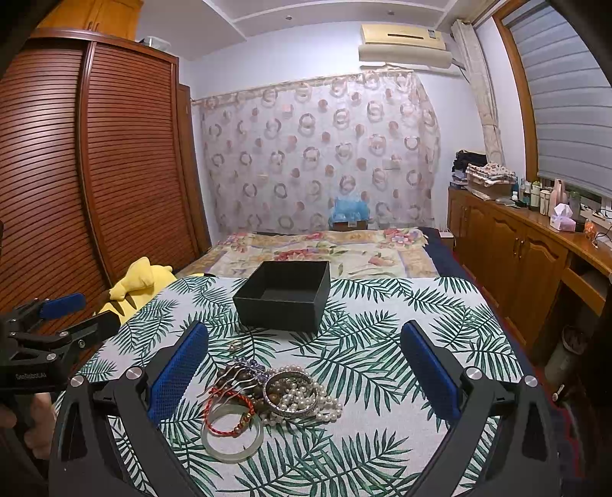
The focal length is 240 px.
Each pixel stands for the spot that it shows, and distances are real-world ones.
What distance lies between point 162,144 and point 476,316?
5.103 feet

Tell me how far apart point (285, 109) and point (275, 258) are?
1493 mm

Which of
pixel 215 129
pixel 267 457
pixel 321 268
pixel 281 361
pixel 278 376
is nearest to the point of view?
pixel 267 457

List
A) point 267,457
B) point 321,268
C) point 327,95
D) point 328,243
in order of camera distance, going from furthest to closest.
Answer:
point 327,95, point 328,243, point 321,268, point 267,457

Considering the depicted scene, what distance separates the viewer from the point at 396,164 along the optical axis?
6.278ft

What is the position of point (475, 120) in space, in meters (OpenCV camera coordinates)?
(1.642, -1.322, 1.524)

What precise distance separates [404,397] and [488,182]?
1640 millimetres

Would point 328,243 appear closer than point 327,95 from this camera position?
Yes

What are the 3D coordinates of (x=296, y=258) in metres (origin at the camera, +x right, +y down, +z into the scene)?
(-0.048, 0.001, 1.308)

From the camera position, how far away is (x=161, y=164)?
1097 millimetres

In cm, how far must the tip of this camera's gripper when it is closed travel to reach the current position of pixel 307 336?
21.5

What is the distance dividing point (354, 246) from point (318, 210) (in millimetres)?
972

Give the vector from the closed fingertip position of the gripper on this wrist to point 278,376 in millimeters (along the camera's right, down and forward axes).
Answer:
(-32, 102, 121)

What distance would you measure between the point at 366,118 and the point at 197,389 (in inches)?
87.82

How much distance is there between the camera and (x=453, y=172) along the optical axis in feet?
5.909

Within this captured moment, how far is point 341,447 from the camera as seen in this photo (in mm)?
171

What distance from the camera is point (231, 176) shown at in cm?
221.5

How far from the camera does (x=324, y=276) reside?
37.6cm

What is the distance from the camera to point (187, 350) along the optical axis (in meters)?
0.089

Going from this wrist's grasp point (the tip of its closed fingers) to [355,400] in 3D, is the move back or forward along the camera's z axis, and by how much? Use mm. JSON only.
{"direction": "forward", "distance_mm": 92}

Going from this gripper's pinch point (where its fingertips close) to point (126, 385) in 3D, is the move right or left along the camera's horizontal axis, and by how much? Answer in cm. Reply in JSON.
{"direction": "left", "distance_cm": 6.3}

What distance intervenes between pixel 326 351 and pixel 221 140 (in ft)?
7.816

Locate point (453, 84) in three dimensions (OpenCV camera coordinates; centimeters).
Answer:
(142.1, -166.8, 144.9)

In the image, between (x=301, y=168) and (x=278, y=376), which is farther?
(x=301, y=168)

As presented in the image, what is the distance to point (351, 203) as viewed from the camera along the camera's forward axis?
2123 mm

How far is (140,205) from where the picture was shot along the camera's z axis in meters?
0.970

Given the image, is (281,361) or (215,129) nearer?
(281,361)
